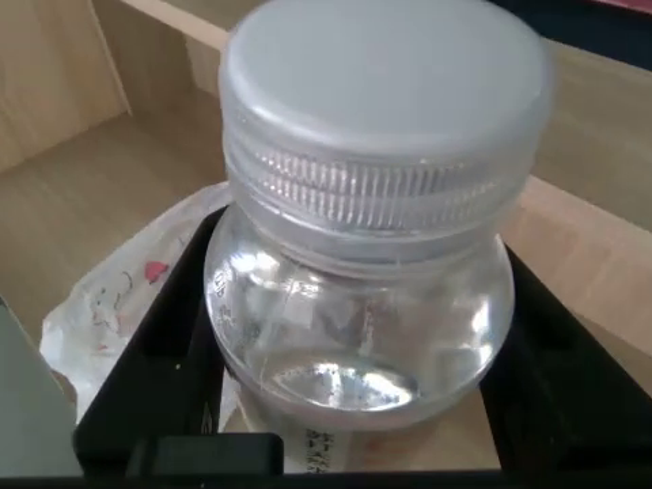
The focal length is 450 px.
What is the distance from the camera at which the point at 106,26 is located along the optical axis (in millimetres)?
685

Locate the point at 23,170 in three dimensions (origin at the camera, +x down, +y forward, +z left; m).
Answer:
(-0.123, 0.702, 0.502)

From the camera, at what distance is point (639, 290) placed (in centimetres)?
46.3

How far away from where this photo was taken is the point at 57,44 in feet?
2.16

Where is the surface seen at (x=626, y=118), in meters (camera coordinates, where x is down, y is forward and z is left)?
(-0.095, 0.344, -0.226)

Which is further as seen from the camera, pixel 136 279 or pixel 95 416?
pixel 136 279

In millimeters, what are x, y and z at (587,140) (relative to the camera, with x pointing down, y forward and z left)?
(-75, 327, -187)

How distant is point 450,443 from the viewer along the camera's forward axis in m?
0.44

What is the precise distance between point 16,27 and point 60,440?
1.00 metres

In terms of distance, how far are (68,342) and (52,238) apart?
0.901 feet

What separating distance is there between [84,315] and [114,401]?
0.42 m

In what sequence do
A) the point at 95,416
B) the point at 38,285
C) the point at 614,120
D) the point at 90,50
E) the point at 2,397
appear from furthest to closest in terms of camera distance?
the point at 2,397 > the point at 90,50 > the point at 38,285 > the point at 614,120 > the point at 95,416

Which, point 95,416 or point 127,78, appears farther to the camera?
point 127,78

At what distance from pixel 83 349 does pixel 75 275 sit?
0.20m

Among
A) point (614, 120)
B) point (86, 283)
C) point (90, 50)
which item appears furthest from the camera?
point (90, 50)

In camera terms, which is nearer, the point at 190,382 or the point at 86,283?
the point at 190,382

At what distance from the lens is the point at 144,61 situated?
760 millimetres

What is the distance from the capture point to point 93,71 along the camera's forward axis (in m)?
0.72

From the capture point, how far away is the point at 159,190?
0.66 metres

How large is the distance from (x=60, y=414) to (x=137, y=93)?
0.90 meters

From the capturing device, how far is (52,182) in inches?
26.81

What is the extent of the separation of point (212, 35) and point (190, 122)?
0.36 meters

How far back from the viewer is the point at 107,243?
23.50 inches
